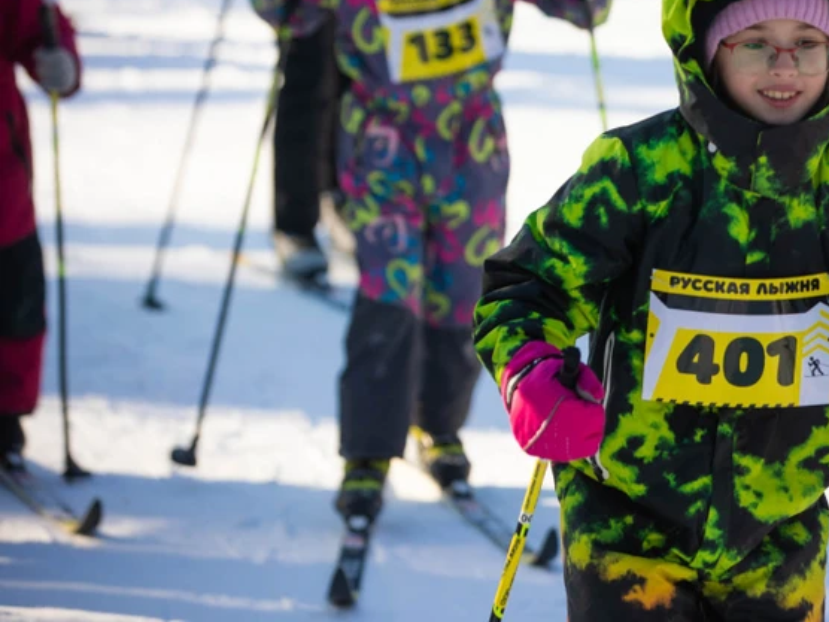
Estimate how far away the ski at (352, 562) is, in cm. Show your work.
Endpoints: (362, 515), (339, 609)
Real span ≈ 21.0 cm
Span in pixels = √((362 - 339)² + (609 - 515)²) = 97 px
Focal length ≈ 3550 px
Depth = focal length × real span / span in pixels = 3550 × 21.0 / 97 = 768.6 cm
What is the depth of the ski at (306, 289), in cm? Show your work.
Endpoints: (241, 259), (351, 304)
Real span ≈ 39.1 cm
Span in pixels = √((351 - 241)² + (304 - 259)²) = 119 px
Depth = focal length × real span / span in pixels = 3550 × 39.1 / 119 = 1166.4 cm
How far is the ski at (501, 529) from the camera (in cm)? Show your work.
Endpoints: (444, 499), (558, 555)
Real span ≈ 30.0 cm
Span in pixels = √((558 - 444)² + (555 - 499)²) = 127 px
Depth = focal length × real span / span in pixels = 3550 × 30.0 / 127 = 838.6 cm
